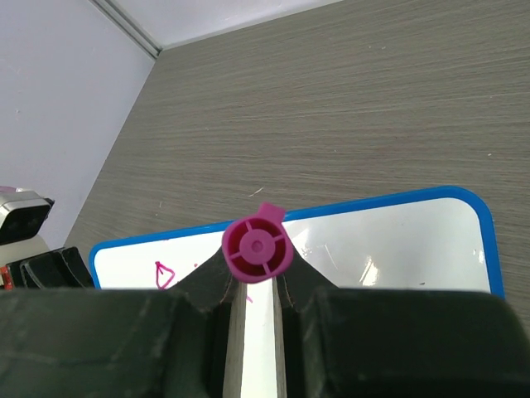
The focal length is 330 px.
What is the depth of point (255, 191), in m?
0.42
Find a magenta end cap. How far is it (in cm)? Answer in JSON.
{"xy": [258, 252], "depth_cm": 7.9}
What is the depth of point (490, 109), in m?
0.31
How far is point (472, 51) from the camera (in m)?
0.34
